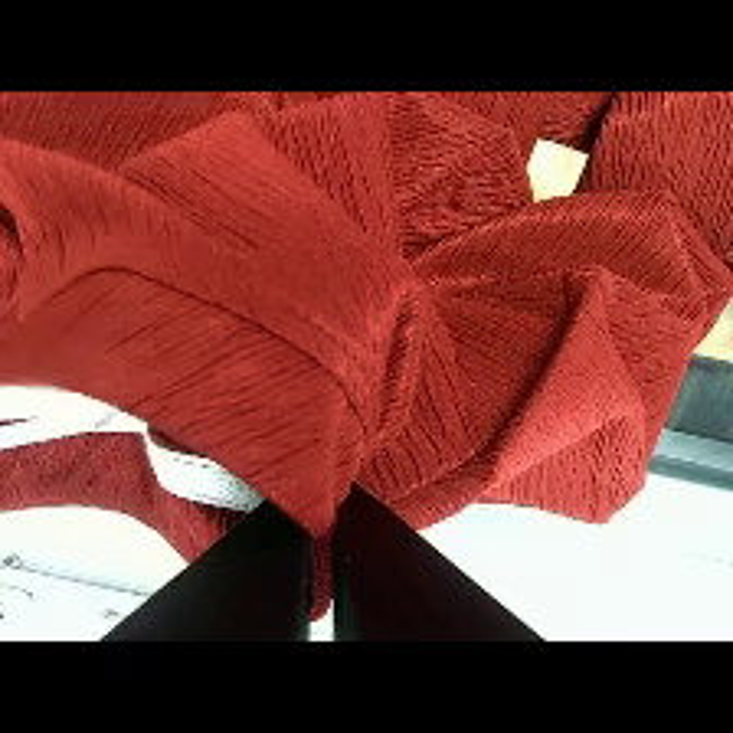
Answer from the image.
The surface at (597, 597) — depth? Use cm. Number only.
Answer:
36.4
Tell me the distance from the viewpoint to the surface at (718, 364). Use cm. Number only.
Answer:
29.8
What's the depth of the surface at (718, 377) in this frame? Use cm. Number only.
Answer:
30.0
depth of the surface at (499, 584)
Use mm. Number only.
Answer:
363
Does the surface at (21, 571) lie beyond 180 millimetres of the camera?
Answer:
yep
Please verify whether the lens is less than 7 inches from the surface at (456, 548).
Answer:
nope
